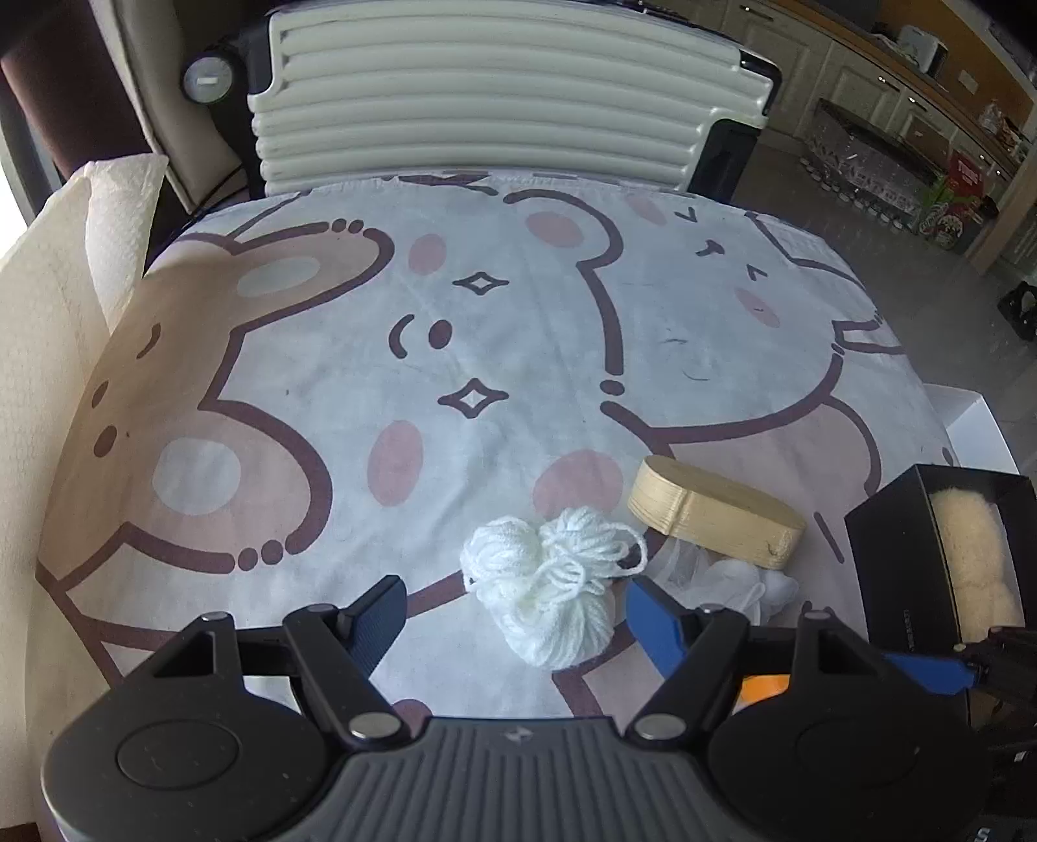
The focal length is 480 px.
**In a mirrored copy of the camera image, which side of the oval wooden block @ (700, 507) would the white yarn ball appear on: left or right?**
Right

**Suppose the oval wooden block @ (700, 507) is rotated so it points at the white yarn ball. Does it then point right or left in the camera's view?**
Left

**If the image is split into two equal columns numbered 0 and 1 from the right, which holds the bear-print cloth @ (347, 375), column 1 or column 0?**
Column 1

